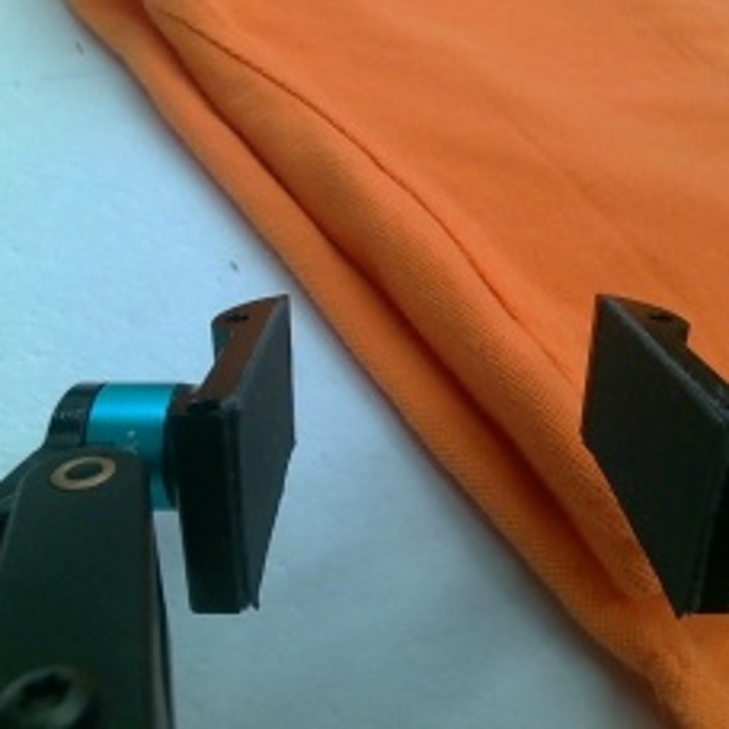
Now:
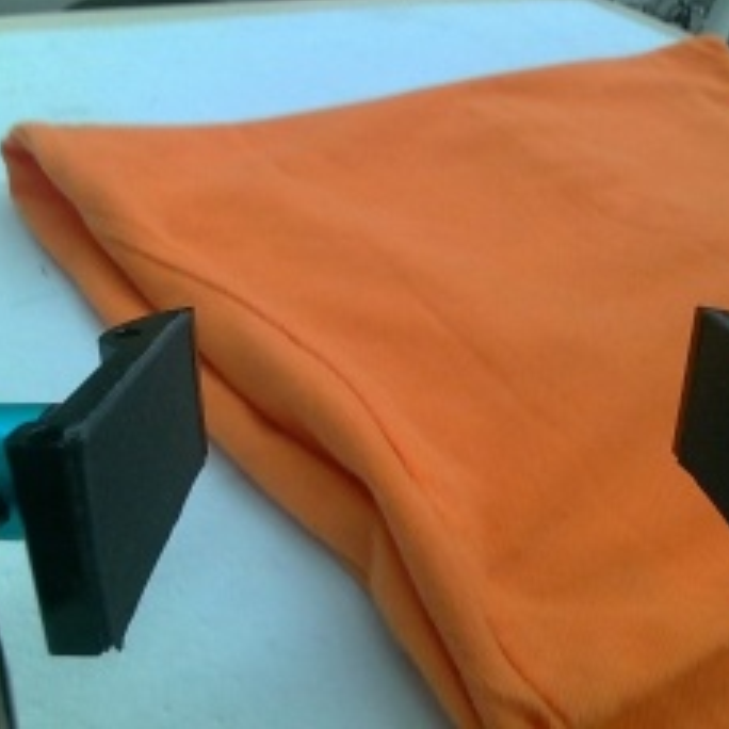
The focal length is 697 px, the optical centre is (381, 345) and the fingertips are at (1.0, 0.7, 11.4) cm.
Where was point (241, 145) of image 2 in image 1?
out of view
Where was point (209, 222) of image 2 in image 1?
[280, 15]
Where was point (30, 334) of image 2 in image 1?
[65, 111]
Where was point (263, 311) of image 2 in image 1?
[343, 125]
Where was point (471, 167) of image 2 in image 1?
out of view
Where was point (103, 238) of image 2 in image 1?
[160, 14]
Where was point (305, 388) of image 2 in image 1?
[387, 217]
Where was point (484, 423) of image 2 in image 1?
[586, 262]
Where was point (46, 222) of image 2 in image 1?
out of view
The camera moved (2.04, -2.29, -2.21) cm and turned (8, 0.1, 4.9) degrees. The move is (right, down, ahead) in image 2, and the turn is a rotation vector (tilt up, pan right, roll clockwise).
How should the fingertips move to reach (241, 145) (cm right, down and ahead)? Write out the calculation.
In image 1: out of view, so can't triangulate
Estimated depth ≈ 27.7 cm
Right of the camera = (x − centre x) × depth ÷ focal length = (241 − 381) × 27.7 ÷ 697 = -5.6 cm
Down from the camera = (y − centre y) × depth ÷ focal length = (145 − 345) × 27.7 ÷ 697 = -7.9 cm
From the fingertips = (right, down, depth) − fingertips = (-5.6, -7.9, 27.7) − (1.0, 0.7, 11.4) = (-6.6, -8.6, 16.3) cm
Is that point where the fingertips would close? no
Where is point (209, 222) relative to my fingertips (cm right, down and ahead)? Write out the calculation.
In image 1: (280, 15)
Lens distortion: small
Without the rotation = (280, 15) rotated by (-8, -0.1, -4.9) degrees = (262, 136)
Disparity in y = 136 − 222 = -86 px
Pixels from centre = 136 − 345 = -209 px
Depth = (focal length × move down − pixels from centre × move ahead) ÷ disparity = (697 × (-2.29) − (-209) × (-2.21)) ÷ (-86) = (-1596.13 − 461.89) ÷ (-86) = -2058.02 ÷ (-86) = 23.9 cm
Right of the camera = (x − centre x) × depth ÷ focal length = (209 − 381) × 23.9 ÷ 697 = -5.9 cm
Down from the camera = (y − centre y) × depth ÷ focal length = (222 − 345) × 23.9 ÷ 697 = -4.2 cm
From the fingertips = (right, down, depth) − fingertips = (-5.9, -4.2, 23.9) − (1.0, 0.7, 11.4) = (-6.9, -4.9, 12.5) cm
Is that point where the fingertips would close? no
